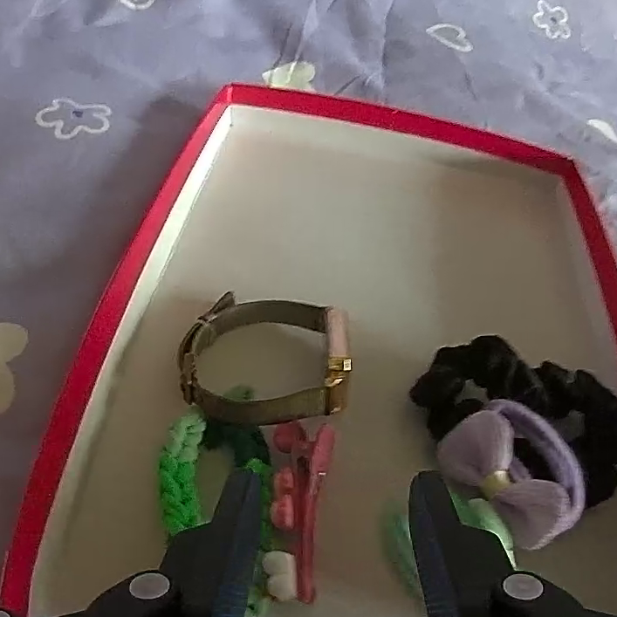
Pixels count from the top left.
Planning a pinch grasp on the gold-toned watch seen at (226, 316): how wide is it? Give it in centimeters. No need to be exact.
It's about 6 centimeters across.
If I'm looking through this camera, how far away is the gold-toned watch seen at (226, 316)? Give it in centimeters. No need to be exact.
Looks like 20 centimeters.
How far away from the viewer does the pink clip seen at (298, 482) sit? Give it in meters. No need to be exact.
0.16 meters.
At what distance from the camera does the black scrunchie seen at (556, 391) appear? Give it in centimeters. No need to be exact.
19 centimeters.
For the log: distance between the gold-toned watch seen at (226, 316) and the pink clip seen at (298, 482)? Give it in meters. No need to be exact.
Close to 0.07 meters.
